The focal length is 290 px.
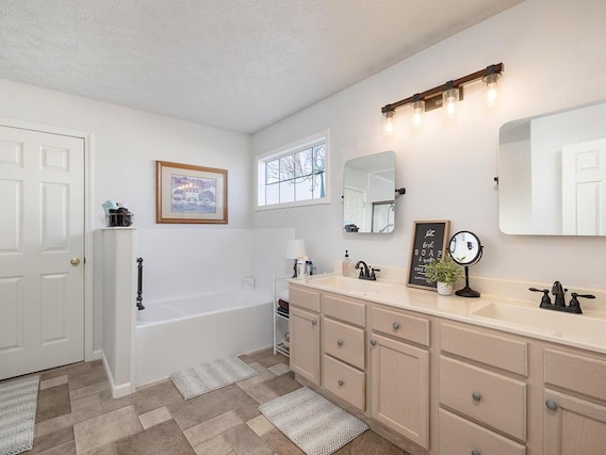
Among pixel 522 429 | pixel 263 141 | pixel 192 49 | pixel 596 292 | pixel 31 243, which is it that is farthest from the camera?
pixel 263 141

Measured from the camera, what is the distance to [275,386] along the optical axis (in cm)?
233

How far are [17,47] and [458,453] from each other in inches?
143

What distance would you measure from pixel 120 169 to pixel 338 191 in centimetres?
226

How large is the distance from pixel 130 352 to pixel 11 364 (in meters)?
1.17

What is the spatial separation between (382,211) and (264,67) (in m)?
1.47

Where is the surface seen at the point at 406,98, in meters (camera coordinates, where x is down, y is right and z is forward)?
(-0.97, 0.77, 2.19)

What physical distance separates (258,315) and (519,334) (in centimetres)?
232

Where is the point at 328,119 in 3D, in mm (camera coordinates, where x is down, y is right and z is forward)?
(-1043, 247, 2829)

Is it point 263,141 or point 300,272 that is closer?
point 300,272

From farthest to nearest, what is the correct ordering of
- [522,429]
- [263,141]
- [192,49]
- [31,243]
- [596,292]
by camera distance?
[263,141] > [31,243] > [192,49] > [596,292] > [522,429]

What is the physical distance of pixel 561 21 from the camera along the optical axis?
1.54 metres

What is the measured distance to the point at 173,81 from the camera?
252 centimetres

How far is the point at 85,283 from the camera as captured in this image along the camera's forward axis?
2.81 m

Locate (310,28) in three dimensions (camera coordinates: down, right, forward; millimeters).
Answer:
(-1268, 47, 1858)

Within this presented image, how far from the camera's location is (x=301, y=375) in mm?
2278

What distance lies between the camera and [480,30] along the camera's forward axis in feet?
5.97

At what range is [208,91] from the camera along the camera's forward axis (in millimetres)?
2696

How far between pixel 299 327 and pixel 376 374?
2.38 feet

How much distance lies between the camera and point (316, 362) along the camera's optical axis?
84.0 inches

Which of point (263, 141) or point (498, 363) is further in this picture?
point (263, 141)

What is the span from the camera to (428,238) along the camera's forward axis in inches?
80.7

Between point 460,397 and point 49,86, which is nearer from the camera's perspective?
point 460,397
